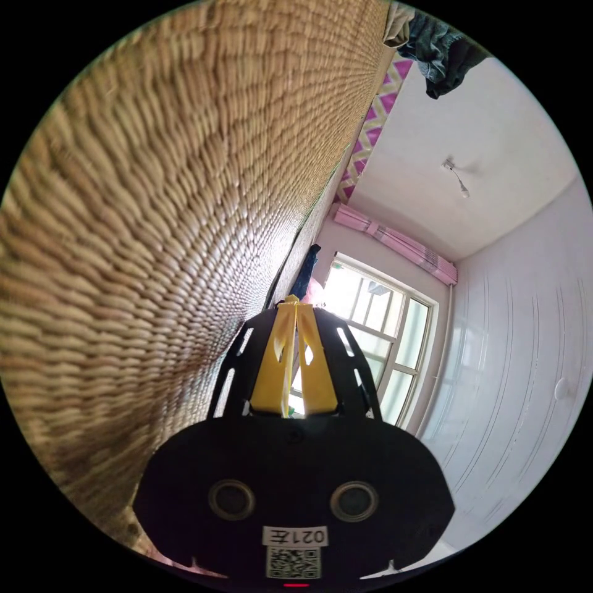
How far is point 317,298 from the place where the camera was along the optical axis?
1.68 m
